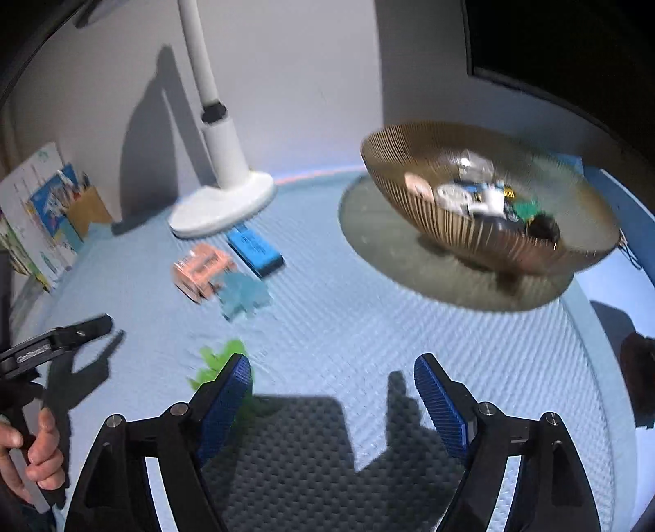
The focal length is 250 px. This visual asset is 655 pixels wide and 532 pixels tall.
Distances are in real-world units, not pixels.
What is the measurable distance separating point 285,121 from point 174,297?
28.7cm

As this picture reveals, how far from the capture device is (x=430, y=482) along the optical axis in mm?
95

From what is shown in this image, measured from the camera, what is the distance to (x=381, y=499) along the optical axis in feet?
0.309

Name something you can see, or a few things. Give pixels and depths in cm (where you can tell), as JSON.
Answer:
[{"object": "green toy", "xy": [219, 360]}, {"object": "ribbed amber bowl", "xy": [471, 233], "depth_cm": 12.4}, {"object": "pale blue toy", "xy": [244, 297], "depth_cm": 18.1}, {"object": "pencil holder", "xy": [88, 207]}, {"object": "dark monitor", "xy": [573, 53]}, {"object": "blue bar", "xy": [256, 248], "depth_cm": 21.8}]

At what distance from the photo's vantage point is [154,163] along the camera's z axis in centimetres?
34.3

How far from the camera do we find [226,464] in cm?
11.4

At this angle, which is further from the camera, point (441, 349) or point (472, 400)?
point (441, 349)

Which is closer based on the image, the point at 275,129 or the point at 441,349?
the point at 441,349

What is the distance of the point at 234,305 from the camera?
0.182 metres

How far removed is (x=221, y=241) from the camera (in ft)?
0.838

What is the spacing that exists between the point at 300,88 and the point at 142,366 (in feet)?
1.252

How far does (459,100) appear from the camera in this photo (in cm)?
26.4

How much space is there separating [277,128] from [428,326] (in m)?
0.341

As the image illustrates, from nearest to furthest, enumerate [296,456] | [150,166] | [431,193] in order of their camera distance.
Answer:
1. [296,456]
2. [431,193]
3. [150,166]

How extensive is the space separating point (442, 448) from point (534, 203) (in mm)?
272

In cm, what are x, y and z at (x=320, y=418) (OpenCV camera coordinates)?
(-0.5, 7.2, 12.9)

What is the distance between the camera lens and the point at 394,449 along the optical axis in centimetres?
11.2

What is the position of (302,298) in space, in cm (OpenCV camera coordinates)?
(-2.0, 0.7, 18.8)
